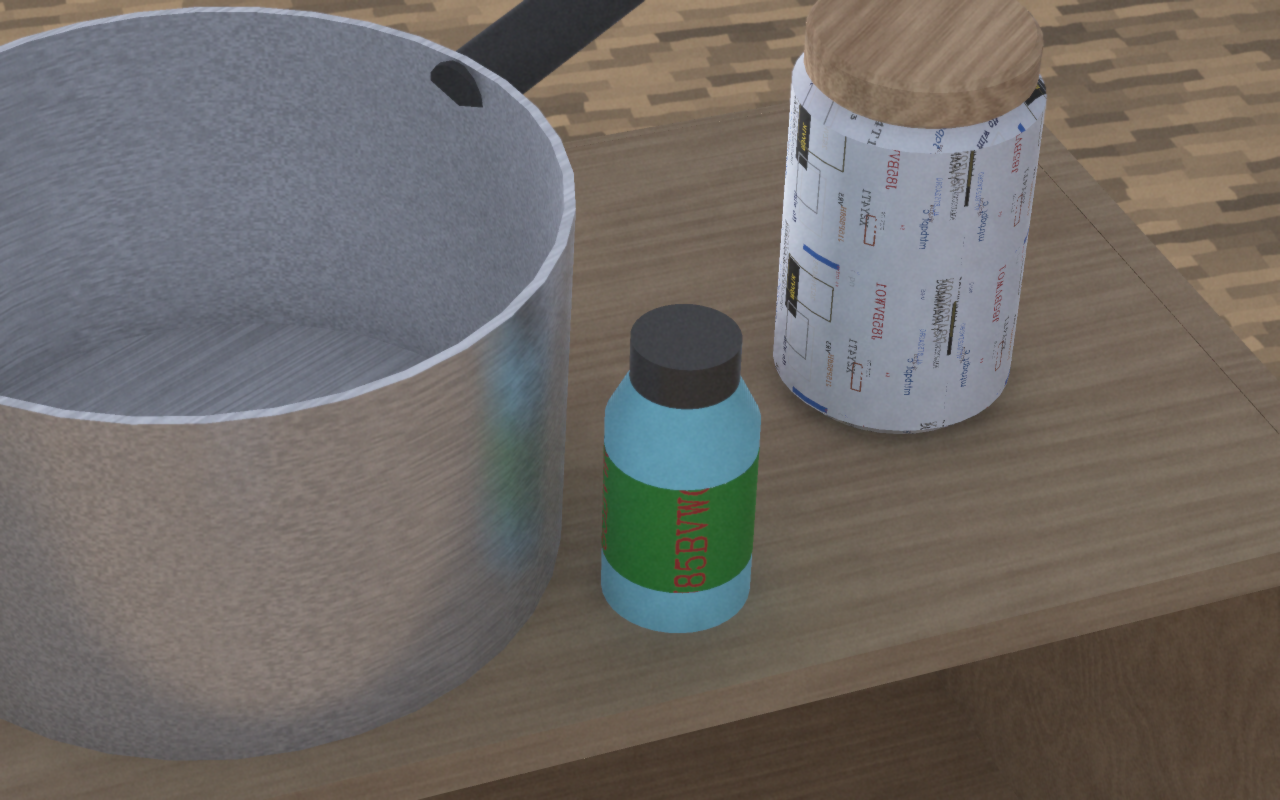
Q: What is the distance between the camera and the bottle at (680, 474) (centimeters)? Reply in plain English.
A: Approximately 73.3 cm.
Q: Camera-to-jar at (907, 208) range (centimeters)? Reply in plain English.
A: Estimated at 78.5 cm.
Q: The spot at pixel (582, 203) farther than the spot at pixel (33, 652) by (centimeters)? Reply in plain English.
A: Looks like 23.0 cm.
